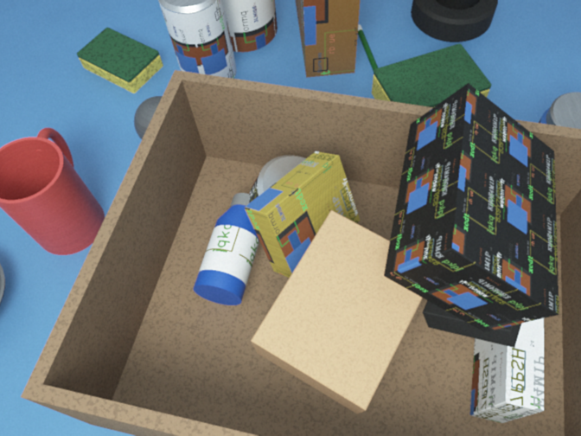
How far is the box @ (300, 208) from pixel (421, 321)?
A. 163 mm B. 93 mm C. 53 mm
A
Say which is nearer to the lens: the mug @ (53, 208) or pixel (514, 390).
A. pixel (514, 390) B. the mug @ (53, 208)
A
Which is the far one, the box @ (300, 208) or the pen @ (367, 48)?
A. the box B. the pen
B
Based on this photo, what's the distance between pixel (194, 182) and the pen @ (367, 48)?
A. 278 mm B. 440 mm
A
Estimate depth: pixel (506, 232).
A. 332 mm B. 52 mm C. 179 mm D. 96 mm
A
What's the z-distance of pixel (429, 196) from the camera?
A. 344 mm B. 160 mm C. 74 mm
A
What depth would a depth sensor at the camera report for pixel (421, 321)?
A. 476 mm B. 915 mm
A
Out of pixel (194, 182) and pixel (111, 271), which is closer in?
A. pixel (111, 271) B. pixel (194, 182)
A
